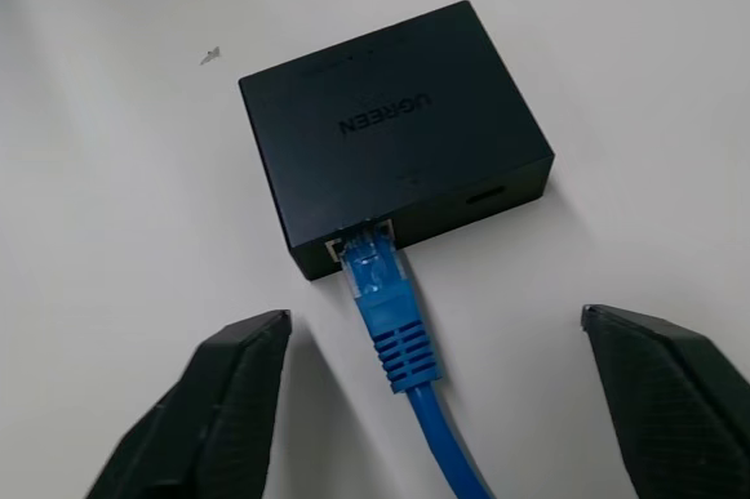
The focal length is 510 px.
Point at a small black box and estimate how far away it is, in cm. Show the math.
Pixel: (403, 124)
Opposite edges: (270, 181), (518, 92)
Size in pixels = sqrt((518 - 270)^2 + (181 - 92)^2) = 263 px
Real size: about 5.2 cm
Distance = focal length * real size / size in pixels = 510 * 5.2 / 263 = 10.1 cm
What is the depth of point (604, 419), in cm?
9.6
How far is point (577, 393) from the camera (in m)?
0.098
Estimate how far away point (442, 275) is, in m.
0.108
